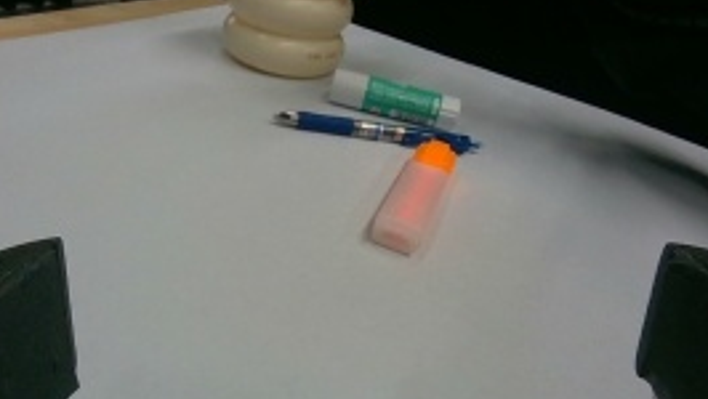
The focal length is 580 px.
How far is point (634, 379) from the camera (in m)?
0.245
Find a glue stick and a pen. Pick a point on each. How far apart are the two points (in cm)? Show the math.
Glue stick: pixel (400, 224), depth ≈ 29.0 cm
Pen: pixel (408, 136), depth ≈ 40.2 cm
Gap in the image plane ≈ 6.9 cm
Depth gap = 40.2 - 29.0 = 11.2 cm
Total distance = sqrt(gap in the image plane^2 + depth gap^2) = sqrt(6.9^2 + 11.2^2) = 13.2 cm
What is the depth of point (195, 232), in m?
0.272
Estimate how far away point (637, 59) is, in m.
0.402
